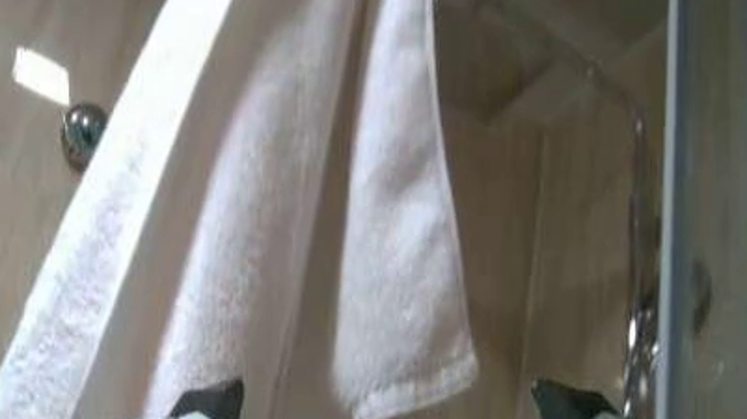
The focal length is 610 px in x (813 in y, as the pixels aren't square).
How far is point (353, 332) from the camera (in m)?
0.41
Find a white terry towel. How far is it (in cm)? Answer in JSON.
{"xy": [271, 153], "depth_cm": 44.1}
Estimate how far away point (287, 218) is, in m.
0.44
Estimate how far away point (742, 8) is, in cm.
60.6
